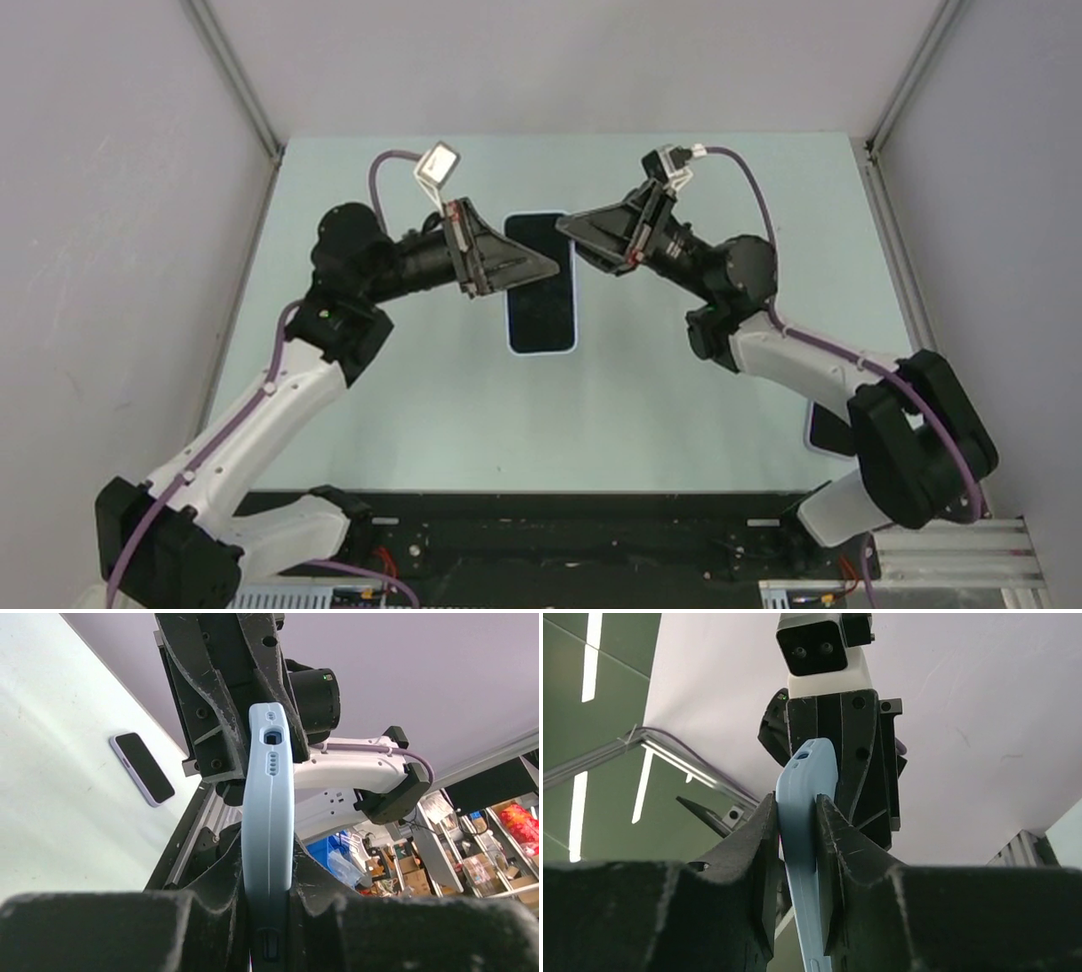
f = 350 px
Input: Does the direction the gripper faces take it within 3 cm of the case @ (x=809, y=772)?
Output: Yes.
